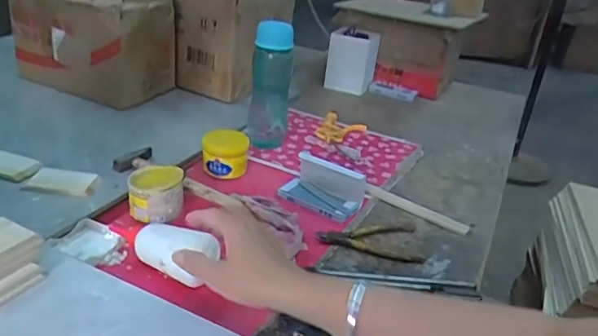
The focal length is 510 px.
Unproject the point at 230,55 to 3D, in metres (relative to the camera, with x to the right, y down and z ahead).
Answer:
(-0.159, -0.262, 1.183)

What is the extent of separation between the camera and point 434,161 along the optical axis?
1.011 m

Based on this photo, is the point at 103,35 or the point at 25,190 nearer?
the point at 25,190

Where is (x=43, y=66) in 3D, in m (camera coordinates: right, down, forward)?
(-0.571, -0.227, 1.130)

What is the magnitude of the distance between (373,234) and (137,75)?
25.65 inches

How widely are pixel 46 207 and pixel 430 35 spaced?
1.088 m

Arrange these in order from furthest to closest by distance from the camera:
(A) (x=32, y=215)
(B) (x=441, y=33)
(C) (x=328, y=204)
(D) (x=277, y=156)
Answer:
(B) (x=441, y=33) > (D) (x=277, y=156) > (C) (x=328, y=204) > (A) (x=32, y=215)

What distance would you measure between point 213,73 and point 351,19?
0.548m

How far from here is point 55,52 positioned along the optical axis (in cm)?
108.7

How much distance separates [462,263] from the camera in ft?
2.352

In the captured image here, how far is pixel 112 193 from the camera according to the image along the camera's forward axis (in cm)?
79.3

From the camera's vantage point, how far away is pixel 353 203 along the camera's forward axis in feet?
2.650

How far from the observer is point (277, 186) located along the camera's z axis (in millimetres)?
855

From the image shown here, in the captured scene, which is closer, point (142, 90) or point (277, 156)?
point (277, 156)

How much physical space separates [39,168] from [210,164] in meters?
0.267

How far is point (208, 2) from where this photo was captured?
115.2 centimetres

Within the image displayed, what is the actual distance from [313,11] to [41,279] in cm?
152.2

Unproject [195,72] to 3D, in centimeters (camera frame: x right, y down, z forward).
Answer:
(-25.0, -23.2, 122.5)

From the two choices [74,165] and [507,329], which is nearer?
[507,329]

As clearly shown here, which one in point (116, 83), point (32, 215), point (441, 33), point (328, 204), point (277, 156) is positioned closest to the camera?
point (32, 215)

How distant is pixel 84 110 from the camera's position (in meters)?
1.056

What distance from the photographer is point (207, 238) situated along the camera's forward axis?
0.609m

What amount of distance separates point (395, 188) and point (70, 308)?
0.555 metres
